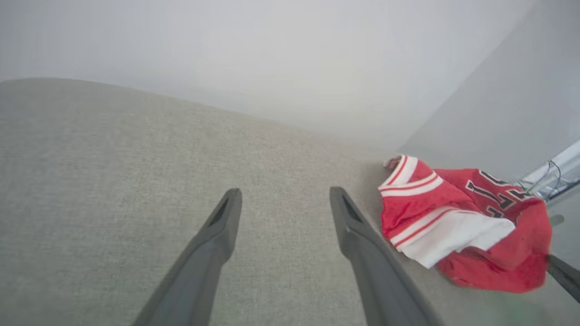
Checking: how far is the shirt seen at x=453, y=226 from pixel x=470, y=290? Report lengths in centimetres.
11.1 cm
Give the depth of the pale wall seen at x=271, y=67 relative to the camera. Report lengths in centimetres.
50.0 cm
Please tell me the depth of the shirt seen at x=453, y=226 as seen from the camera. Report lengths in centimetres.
24.5 cm
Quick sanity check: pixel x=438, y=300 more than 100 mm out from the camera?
Yes
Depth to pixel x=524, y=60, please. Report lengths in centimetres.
57.2 cm
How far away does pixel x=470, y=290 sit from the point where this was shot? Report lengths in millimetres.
277 mm
